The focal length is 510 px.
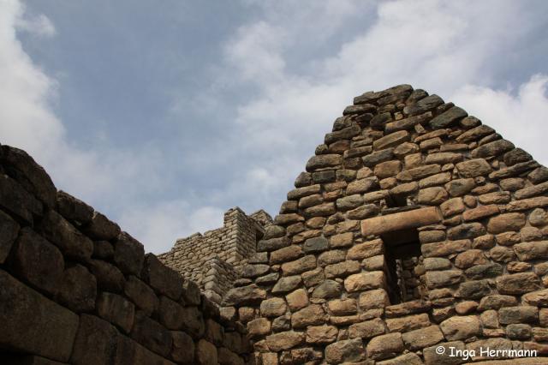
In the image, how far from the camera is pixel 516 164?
4898 mm

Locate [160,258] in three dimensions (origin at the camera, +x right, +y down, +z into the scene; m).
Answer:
(-4.06, 2.71, 18.42)

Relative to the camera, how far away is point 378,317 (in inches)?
180

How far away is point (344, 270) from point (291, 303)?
2.00ft

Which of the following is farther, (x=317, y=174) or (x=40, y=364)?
(x=317, y=174)

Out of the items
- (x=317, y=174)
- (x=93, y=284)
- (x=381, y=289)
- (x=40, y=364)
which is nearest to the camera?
(x=40, y=364)

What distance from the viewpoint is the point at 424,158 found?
5387 mm

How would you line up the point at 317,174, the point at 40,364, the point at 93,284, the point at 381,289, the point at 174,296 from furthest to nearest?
the point at 317,174, the point at 381,289, the point at 174,296, the point at 93,284, the point at 40,364

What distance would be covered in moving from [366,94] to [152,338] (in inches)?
155

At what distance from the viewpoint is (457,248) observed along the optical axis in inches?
185

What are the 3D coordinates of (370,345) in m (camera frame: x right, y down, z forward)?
(0.84, 1.42, 4.46)

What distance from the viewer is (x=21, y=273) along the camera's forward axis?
8.43 ft

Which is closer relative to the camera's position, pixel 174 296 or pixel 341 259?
pixel 174 296

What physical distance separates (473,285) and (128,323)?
9.40 ft

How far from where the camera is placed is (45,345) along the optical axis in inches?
104

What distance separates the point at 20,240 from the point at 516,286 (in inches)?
148

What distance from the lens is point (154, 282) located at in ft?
12.4

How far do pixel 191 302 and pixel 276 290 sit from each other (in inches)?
44.9

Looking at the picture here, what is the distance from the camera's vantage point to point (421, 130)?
559 centimetres

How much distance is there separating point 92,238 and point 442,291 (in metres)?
2.97

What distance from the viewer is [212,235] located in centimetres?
1758

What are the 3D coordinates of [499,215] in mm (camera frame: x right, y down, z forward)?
(2060, 301, 4699)

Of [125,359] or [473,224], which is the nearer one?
[125,359]
